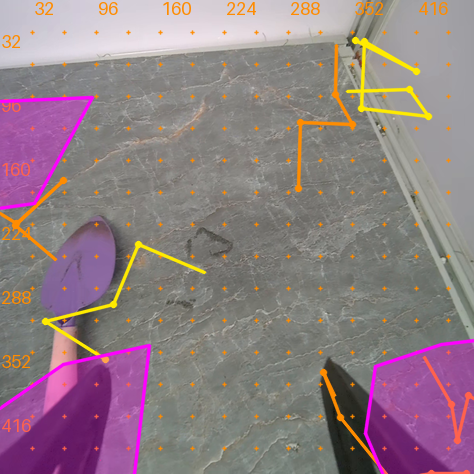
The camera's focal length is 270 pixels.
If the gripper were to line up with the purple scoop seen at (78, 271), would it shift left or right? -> left
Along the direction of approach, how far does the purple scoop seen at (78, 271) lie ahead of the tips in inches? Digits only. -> 5.5
